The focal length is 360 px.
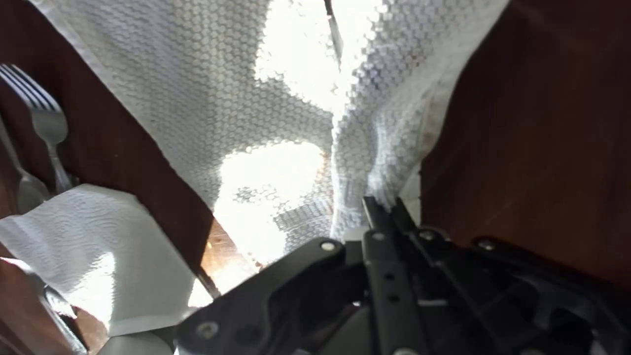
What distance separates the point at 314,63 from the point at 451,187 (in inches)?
4.59

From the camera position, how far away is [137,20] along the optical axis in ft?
0.681

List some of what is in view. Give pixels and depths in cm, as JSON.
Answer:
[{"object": "fork", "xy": [50, 128], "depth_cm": 26.1}, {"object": "spoon", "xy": [32, 192], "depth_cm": 30.0}, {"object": "white napkin", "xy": [133, 257], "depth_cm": 32.1}]

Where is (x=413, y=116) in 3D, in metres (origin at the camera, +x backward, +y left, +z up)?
(-0.148, -0.039, 0.026)

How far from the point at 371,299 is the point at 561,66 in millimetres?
172

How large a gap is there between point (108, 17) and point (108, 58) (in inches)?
0.97

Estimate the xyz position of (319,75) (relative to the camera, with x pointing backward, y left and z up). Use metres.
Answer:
(-0.209, -0.001, 0.060)

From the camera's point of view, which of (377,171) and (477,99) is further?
(477,99)

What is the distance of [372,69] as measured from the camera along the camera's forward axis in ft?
0.473

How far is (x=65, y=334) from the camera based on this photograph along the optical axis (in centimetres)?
41.2

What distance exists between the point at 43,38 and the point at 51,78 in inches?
1.04

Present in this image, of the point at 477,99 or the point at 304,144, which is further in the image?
the point at 304,144

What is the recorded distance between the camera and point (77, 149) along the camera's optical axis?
272 mm

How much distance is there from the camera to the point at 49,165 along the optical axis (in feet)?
0.935

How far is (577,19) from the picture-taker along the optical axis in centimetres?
17.5

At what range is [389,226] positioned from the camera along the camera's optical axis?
0.139 meters

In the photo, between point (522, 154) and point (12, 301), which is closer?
point (522, 154)

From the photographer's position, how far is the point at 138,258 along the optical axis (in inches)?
12.61
